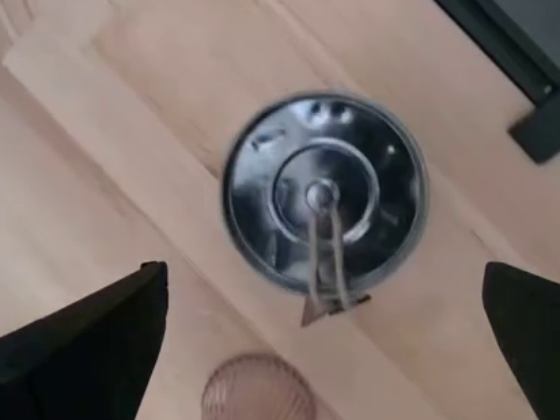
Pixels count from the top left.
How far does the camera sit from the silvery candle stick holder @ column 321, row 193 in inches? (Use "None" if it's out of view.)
Approximately 6.5 inches
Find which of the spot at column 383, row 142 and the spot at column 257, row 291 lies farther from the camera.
The spot at column 257, row 291
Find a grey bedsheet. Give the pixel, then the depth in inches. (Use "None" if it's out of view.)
None
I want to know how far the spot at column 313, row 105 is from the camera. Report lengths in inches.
Approximately 6.2 inches
